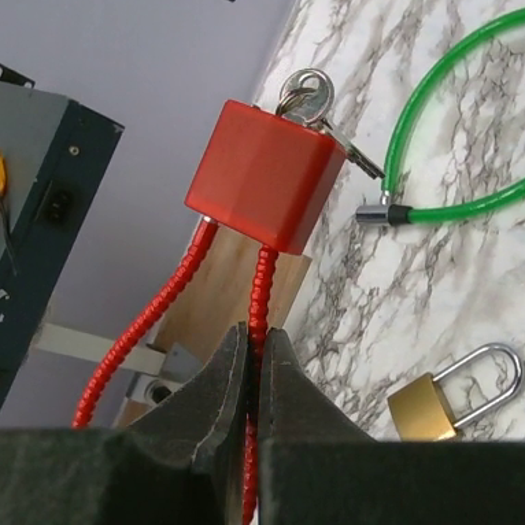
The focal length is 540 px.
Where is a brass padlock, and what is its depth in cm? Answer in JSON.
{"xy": [421, 411], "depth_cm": 43.0}
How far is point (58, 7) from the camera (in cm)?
60.7
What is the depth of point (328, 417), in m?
0.085
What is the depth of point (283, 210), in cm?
13.1
